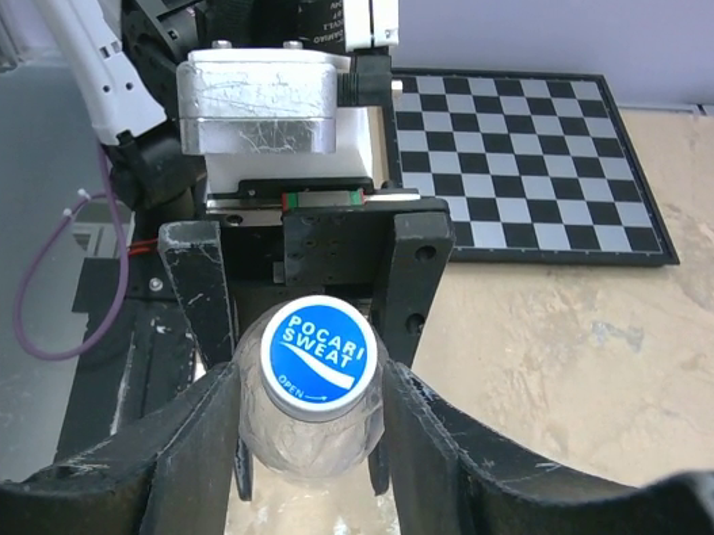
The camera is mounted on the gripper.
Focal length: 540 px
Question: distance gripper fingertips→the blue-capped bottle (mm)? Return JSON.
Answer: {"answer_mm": 18}

